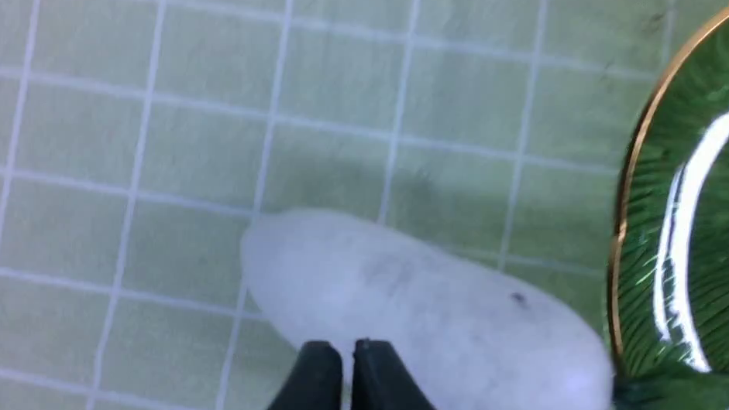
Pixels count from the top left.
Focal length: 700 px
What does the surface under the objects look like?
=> It is a pale grey-green surface with a grid of white lines.
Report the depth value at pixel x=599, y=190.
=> 27.1 centimetres.
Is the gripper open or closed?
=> Closed, or nearly so
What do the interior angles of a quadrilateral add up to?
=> The interior angles of a quadrilateral add up to 360 degrees.
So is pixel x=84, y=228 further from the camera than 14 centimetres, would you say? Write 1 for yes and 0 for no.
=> 1
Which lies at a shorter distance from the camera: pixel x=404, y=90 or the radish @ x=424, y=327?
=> The radish @ x=424, y=327.
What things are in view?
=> A long white object, part of a shiny green dish with a brown rim, and dark gripper tips
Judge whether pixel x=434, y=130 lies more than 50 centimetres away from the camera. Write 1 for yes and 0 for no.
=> 0
